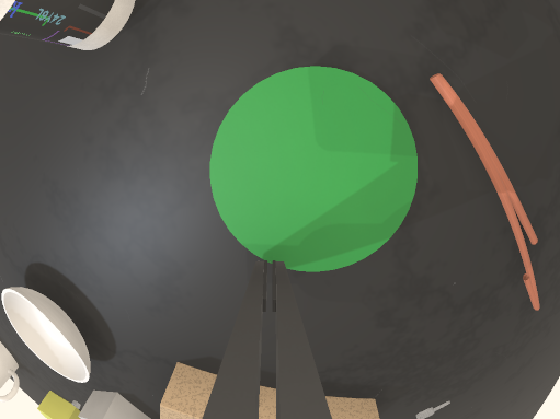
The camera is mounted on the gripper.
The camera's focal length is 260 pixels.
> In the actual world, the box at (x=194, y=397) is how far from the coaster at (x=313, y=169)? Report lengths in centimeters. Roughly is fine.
16cm
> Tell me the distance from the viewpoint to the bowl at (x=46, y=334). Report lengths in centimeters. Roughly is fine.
15cm
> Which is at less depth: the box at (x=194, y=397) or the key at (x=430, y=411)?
the box
